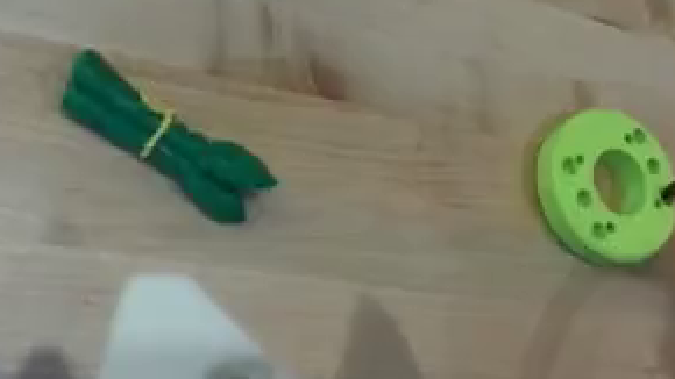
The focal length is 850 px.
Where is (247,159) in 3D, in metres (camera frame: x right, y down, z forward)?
(-0.040, -0.014, 0.383)

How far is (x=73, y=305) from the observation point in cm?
35.7

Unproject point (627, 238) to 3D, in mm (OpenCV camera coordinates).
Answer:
(158, 27, 460)

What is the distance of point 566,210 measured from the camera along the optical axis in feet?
1.474

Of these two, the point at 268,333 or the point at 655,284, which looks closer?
the point at 268,333

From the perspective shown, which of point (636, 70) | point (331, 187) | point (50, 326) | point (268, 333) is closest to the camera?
point (50, 326)

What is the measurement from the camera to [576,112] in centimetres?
49.4

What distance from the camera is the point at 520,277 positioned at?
1.476ft

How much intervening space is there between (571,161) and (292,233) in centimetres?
16.4

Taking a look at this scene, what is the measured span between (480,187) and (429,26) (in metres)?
0.093

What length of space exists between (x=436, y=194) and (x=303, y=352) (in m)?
0.111

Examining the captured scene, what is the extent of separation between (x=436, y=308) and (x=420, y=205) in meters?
0.053

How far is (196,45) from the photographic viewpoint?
40.9cm

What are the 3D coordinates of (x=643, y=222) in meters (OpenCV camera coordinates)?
(0.170, 0.018, 0.467)

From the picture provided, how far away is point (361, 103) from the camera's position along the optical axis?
43.7 cm

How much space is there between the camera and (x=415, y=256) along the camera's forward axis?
42.8 centimetres

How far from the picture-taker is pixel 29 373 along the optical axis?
1.130 ft

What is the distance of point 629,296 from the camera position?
47.6cm

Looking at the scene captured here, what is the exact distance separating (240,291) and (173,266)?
0.108 feet

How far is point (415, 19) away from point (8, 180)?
8.98 inches

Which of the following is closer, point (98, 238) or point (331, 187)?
point (98, 238)

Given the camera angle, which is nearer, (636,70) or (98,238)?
(98,238)

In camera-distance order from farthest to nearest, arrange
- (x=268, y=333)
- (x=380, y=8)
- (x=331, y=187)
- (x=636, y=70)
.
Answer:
1. (x=636, y=70)
2. (x=380, y=8)
3. (x=331, y=187)
4. (x=268, y=333)
